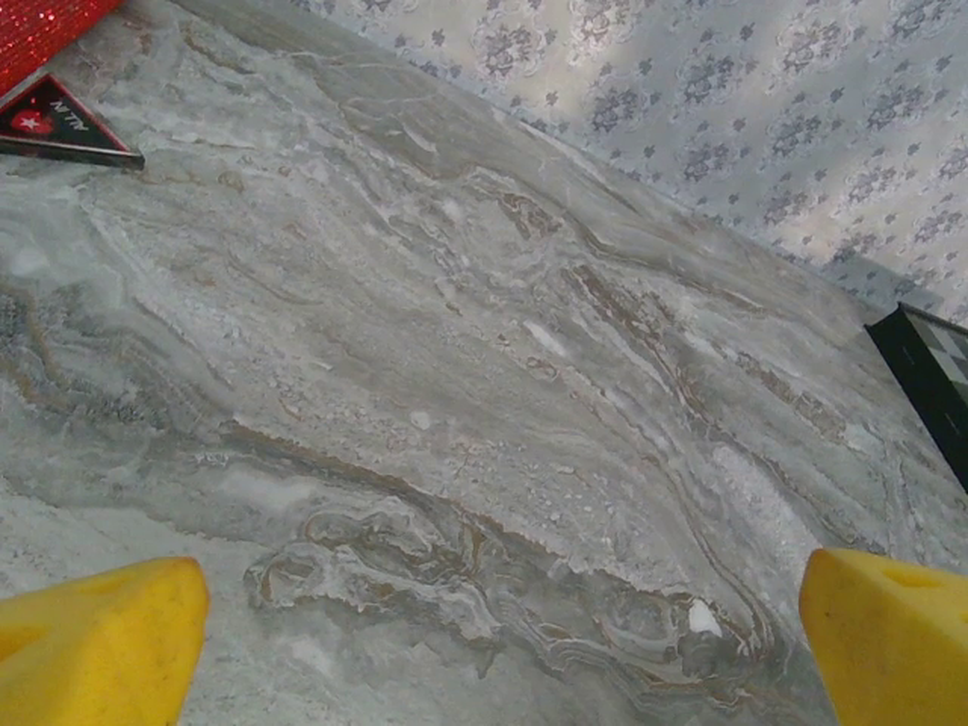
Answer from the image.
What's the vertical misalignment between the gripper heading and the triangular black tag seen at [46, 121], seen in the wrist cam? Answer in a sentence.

Measured in the wrist cam image, the triangular black tag seen at [46, 121]'s vertical distance from the end effector's aim line is 52 mm up.

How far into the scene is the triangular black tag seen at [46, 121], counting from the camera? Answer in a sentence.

The z-distance from the camera to the triangular black tag seen at [46, 121] is 270 mm.

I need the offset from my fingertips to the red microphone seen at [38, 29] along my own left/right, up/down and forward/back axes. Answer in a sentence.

The three-part move needed to put the fingertips on the red microphone seen at [38, 29] is 211 mm left, 90 mm up and 242 mm forward.

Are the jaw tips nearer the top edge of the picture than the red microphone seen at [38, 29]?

No.

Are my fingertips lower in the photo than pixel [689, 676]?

No.

